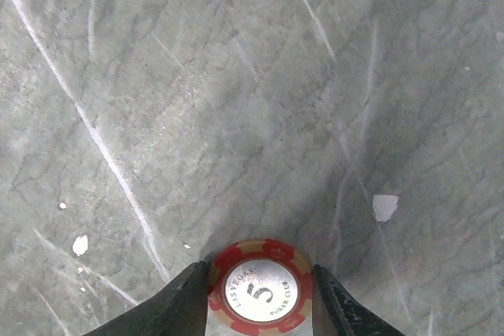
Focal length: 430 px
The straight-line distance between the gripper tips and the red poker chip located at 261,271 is 0.2 cm.
